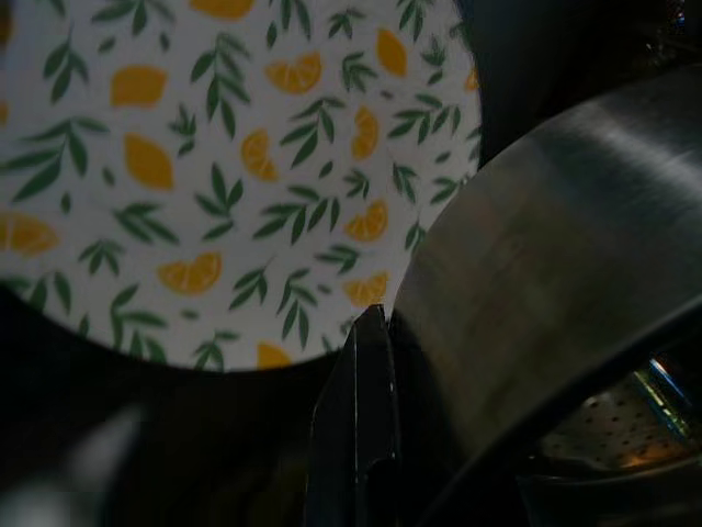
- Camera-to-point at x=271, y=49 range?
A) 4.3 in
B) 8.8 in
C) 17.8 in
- B
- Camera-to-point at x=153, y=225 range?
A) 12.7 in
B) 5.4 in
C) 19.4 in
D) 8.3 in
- D
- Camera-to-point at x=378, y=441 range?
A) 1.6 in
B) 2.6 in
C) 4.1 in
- B
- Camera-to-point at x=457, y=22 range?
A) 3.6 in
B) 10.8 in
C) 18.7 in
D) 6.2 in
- B
